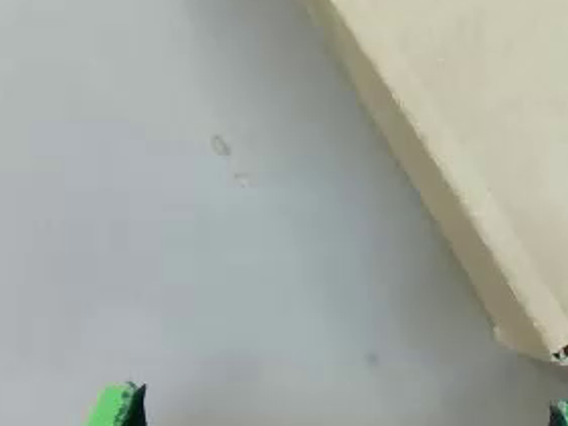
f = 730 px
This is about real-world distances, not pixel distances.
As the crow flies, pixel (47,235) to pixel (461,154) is 16cm.
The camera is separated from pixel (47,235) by 27cm.
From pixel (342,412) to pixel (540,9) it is 14cm.
